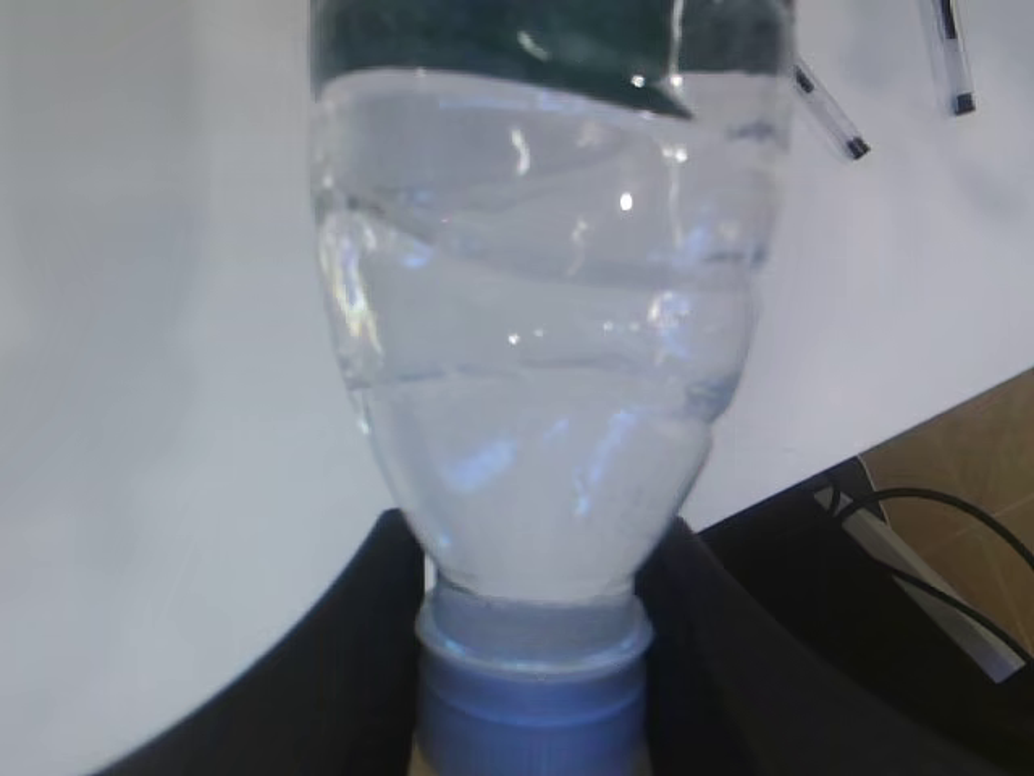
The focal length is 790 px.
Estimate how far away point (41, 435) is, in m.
0.347
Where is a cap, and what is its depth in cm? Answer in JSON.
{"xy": [533, 687], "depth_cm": 9.3}
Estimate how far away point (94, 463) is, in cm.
34.9
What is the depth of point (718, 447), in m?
0.375
